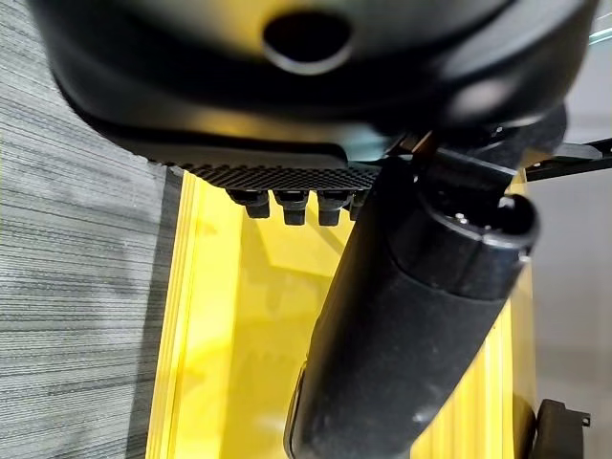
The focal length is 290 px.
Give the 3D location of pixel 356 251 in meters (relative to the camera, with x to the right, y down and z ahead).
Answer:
(0.010, 0.003, 0.078)

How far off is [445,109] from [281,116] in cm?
3.1

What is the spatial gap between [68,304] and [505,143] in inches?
28.20

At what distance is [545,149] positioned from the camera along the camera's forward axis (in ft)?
0.20

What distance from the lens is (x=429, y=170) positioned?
6.4 centimetres

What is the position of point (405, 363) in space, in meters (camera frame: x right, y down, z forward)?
(0.022, 0.032, 0.075)

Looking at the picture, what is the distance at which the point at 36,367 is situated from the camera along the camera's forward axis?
501 millimetres

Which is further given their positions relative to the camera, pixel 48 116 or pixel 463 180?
pixel 48 116

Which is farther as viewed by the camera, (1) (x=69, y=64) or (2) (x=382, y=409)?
(2) (x=382, y=409)

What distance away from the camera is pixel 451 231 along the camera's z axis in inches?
2.43

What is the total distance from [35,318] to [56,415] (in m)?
0.18

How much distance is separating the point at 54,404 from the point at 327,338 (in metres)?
0.70

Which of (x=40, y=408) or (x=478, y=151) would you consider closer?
(x=478, y=151)

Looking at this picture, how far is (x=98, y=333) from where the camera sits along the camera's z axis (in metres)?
0.58

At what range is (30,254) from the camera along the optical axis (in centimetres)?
50.4

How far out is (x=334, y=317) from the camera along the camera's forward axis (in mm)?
84

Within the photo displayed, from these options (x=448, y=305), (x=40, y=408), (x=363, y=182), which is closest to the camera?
(x=448, y=305)

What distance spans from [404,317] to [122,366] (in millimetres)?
739

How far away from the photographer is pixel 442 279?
6.6 centimetres

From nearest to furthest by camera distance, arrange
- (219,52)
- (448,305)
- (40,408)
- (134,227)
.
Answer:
(219,52) → (448,305) → (40,408) → (134,227)

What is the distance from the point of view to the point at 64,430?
52.5cm

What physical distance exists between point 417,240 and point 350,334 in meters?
0.03

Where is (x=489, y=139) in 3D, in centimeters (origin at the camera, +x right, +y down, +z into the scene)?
(3.6, -2.1, 6.1)
